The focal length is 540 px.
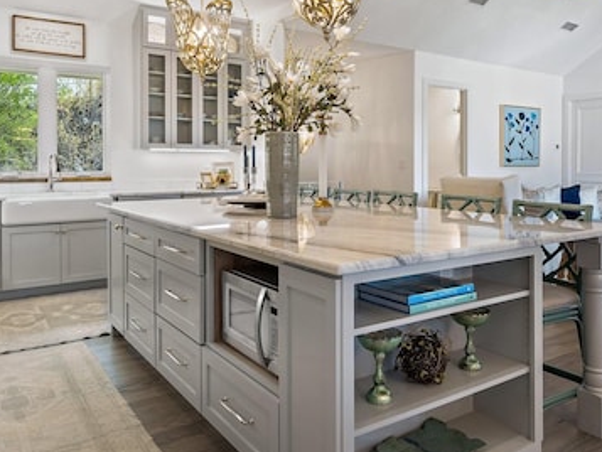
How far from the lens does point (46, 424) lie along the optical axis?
2.60m

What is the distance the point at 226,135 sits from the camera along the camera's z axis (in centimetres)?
603

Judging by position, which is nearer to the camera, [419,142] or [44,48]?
[44,48]

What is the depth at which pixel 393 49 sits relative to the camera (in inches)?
258

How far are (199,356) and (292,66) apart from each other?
1.35 metres

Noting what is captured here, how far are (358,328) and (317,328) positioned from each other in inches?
4.5

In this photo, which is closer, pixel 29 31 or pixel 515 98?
pixel 29 31

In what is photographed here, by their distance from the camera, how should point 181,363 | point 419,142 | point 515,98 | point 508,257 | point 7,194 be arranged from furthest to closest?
point 515,98
point 419,142
point 7,194
point 181,363
point 508,257

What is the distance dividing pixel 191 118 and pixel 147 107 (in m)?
0.47

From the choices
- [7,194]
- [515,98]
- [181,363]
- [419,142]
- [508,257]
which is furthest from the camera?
[515,98]

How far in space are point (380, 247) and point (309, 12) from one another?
1.22 m

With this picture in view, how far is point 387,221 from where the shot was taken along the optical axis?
237cm

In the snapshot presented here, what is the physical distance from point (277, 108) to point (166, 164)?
371cm

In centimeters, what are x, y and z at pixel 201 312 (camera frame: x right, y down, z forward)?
(-41, 35, 233)

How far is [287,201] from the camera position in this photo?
8.34 ft

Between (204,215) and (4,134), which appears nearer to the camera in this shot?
(204,215)

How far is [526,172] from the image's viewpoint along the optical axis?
817cm

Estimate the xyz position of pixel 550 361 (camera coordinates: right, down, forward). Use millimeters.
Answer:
(1443, 777, 3094)

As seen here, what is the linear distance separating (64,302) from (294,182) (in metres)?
3.01

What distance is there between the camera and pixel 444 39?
647 cm

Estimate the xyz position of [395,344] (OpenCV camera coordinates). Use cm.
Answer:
(30, 37, 174)

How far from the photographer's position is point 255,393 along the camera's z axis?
194 cm

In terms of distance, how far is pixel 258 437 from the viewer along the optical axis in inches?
76.7
